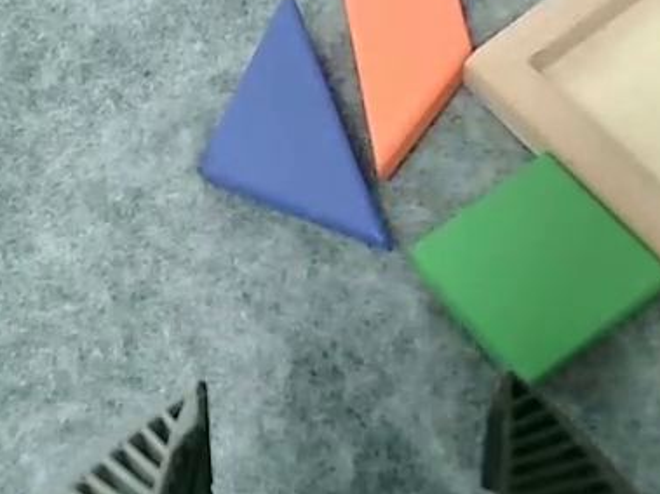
**Give me the depth of the green square at [538, 267].**
155 millimetres

**What's the camera depth reading for point [596, 181]?**
160 millimetres

**Not the pixel distance, the real one: how far is the green square at [538, 267] from point [96, 138]?**
110 millimetres

**Judging from the image, how far is point [483, 127] from point [309, 202]?**
44 millimetres

**What depth does the camera see point [483, 127] at?**
179 millimetres

**What depth would a depth sensor at the camera report for point [96, 138]?**
193 millimetres

**How far away from the viewer does point [377, 6] sit?**
183 millimetres

